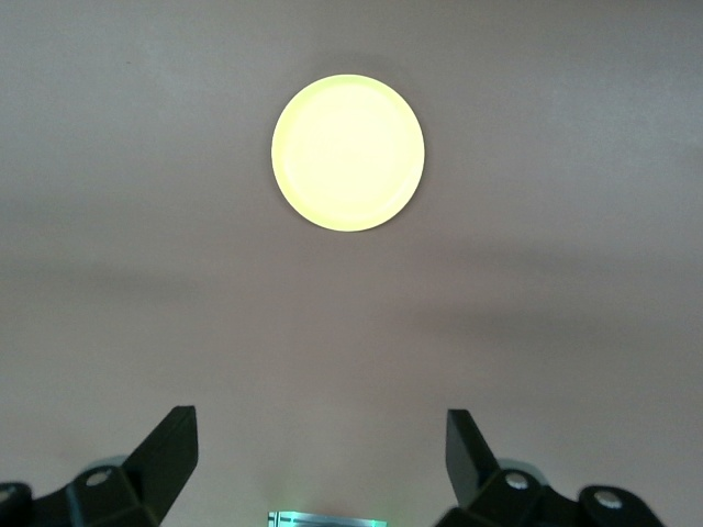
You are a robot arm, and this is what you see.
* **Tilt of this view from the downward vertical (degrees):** 15 degrees
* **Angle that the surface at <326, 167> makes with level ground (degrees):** 1 degree
